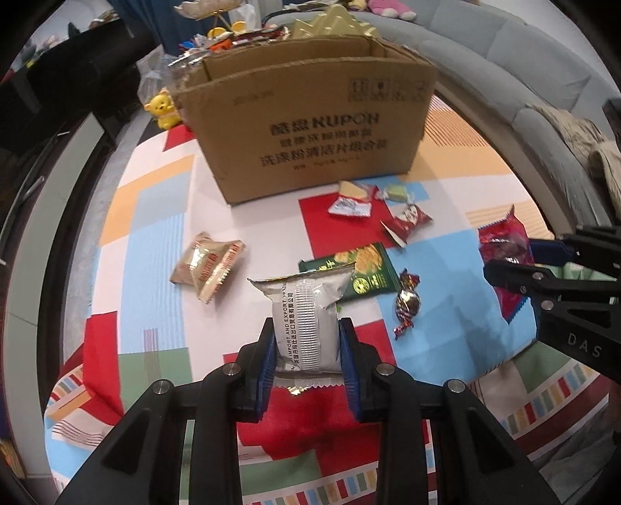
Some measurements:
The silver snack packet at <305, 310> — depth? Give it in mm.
102
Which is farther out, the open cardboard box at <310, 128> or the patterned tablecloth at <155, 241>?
patterned tablecloth
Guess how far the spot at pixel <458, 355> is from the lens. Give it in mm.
183
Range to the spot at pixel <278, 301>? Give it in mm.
104
